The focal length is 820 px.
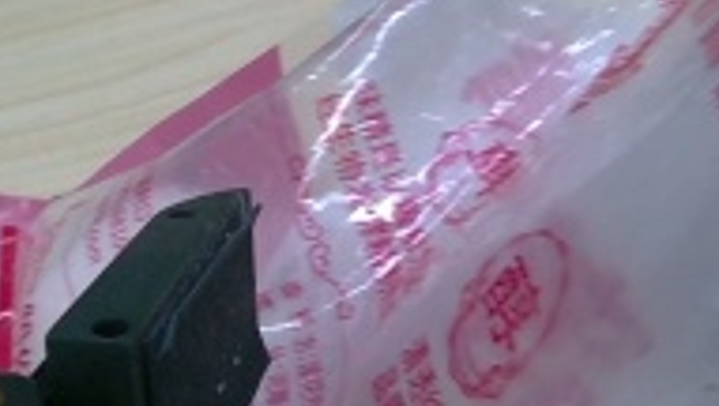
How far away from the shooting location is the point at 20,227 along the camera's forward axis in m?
0.230

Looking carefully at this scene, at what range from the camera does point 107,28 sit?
0.951ft

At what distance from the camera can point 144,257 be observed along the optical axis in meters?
0.084

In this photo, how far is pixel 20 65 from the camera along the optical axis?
0.920 ft

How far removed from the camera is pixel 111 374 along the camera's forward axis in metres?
0.070

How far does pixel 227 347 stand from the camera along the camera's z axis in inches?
3.38

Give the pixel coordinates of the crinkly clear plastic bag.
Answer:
[528,265]
